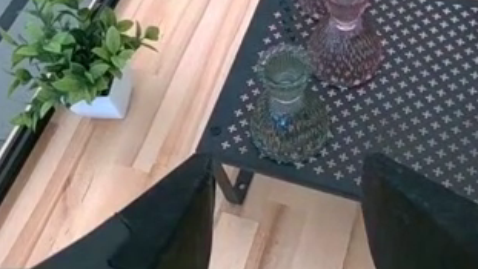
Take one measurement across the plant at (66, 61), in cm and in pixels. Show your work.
Real span ≈ 14.0 cm
Edge pixels: (32, 128), (92, 10)
Span in pixels = sqrt((92 - 32)^2 + (128 - 10)^2) = 132 px
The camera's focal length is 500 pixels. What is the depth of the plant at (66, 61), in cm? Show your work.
Distance from the camera = focal length * real span / span in pixels = 500 * 14.0 / 132 = 53.0 cm
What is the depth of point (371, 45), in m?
0.423
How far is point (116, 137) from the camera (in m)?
0.598
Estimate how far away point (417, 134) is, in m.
0.404
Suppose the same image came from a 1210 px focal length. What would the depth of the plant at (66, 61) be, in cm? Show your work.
Distance from the camera = focal length * real span / span in pixels = 1210 * 14.0 / 132 = 128.3 cm
